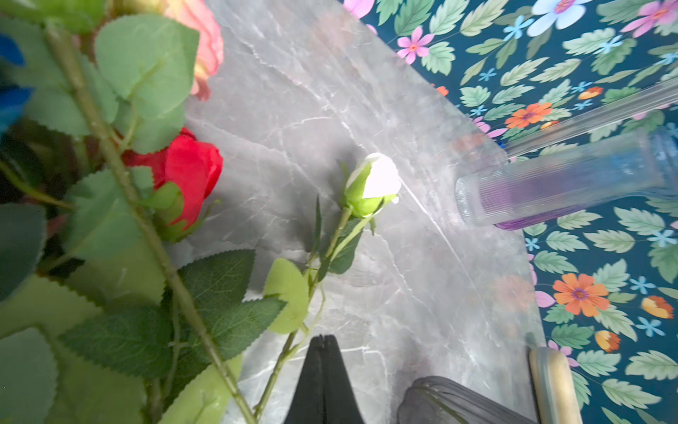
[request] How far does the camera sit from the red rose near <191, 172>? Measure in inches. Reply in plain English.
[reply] In this image, the depth of the red rose near <191, 172> is roughly 4.7 in.
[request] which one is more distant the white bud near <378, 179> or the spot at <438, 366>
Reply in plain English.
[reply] Looking at the white bud near <378, 179> and the spot at <438, 366>, the one further back is the spot at <438, 366>.
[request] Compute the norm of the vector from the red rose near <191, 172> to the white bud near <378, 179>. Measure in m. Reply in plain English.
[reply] The distance from the red rose near <191, 172> to the white bud near <378, 179> is 0.146 m.
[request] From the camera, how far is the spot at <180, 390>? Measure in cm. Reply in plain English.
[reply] In this image, the depth of the spot at <180, 390> is roughly 10.4 cm.
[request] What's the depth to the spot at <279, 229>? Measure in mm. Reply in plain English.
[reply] The estimated depth of the spot at <279, 229> from the camera is 189 mm.
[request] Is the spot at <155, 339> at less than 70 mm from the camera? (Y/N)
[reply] N.
